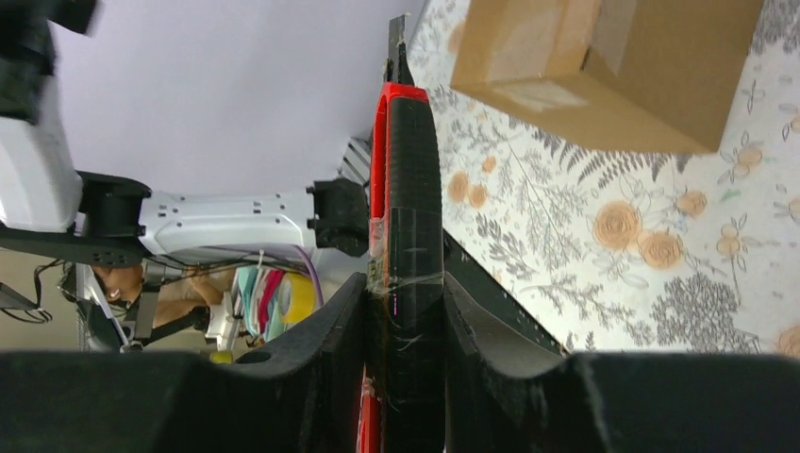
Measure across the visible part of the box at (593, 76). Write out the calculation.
Actual span: about 19.5 cm
Edge pixels: (452, 76), (739, 76)
Span in the image = 739 - 452 = 287 px
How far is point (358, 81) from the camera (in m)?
0.767
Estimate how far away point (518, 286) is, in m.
0.416
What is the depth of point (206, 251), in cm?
78.7
